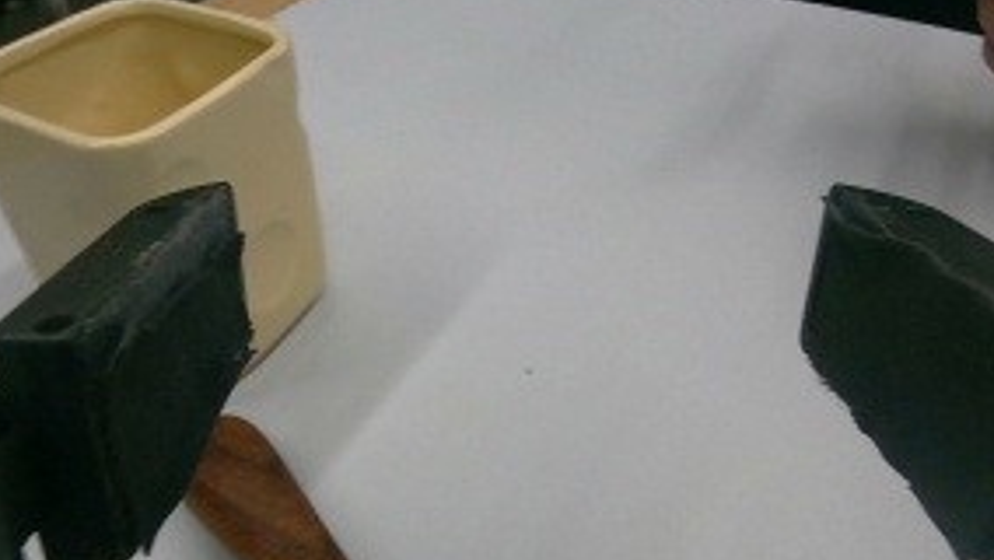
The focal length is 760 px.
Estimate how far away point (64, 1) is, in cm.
164.0
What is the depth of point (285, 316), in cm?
28.8
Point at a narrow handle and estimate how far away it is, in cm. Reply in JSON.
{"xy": [246, 498], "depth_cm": 21.8}
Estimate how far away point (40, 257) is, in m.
0.25
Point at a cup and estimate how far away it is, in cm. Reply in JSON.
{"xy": [134, 106], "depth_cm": 28.0}
